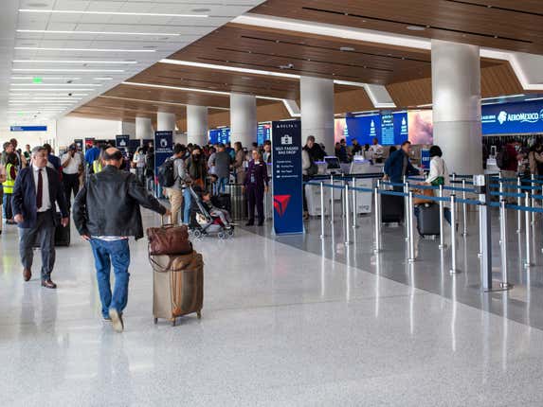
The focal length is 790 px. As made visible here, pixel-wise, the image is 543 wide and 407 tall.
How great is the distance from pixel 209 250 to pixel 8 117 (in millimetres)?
50980

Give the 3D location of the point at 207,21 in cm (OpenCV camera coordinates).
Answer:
(-138, -390, 1682)

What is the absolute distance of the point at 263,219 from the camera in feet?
56.5

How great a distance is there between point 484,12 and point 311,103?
1324 centimetres

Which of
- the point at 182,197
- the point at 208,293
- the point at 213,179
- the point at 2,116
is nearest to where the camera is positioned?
the point at 208,293

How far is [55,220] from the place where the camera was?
9554mm

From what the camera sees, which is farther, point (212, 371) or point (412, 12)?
point (412, 12)

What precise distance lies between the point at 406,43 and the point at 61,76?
13.1 m

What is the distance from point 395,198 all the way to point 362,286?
6.41 metres

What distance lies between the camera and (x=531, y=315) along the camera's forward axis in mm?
7363

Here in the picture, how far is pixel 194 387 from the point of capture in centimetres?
533

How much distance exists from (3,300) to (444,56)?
1386 cm

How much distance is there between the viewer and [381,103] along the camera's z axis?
111 ft

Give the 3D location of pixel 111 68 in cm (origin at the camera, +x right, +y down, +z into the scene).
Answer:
(-535, -451, 2626)

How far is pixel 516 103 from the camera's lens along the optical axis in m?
29.9

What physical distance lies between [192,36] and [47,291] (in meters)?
11.2

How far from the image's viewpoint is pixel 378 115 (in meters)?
38.2

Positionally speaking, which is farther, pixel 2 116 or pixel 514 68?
pixel 2 116

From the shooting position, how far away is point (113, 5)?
1471cm

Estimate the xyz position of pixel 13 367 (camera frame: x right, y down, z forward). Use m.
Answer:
(-1.93, 1.23, 5.88)

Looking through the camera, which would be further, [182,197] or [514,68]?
[514,68]

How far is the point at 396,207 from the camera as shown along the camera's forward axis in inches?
605

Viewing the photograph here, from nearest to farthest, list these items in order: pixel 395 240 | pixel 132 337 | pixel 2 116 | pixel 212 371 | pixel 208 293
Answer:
pixel 212 371 < pixel 132 337 < pixel 208 293 < pixel 395 240 < pixel 2 116
